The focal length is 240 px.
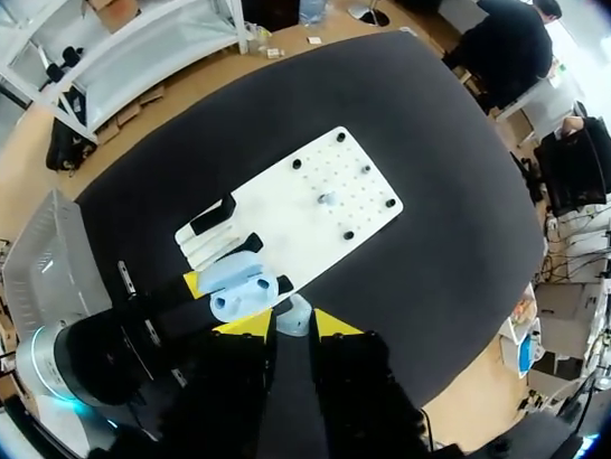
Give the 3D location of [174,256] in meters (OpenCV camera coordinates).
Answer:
(-0.185, 0.039, 0.297)

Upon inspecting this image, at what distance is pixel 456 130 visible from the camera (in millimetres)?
371

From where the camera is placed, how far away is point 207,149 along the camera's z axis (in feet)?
1.050

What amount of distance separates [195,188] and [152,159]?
101mm

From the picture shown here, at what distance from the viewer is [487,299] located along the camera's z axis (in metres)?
0.337

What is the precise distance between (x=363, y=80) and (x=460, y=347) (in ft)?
1.706

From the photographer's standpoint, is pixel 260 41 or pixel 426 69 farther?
pixel 260 41

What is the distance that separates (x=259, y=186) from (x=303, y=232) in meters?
0.087

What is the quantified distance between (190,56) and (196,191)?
126.9 cm

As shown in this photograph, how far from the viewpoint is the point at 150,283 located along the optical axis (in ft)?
0.945

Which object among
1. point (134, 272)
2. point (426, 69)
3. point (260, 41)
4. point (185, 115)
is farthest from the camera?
point (260, 41)

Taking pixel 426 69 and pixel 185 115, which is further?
pixel 426 69

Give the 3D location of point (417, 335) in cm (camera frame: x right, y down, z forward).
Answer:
(17.8, 16.7, 31.7)

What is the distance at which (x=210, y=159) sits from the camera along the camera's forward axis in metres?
0.319

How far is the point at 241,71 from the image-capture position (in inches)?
45.17

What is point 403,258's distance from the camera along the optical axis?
1.077 feet

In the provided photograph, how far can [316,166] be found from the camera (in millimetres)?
326

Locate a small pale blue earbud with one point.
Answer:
(292, 314)
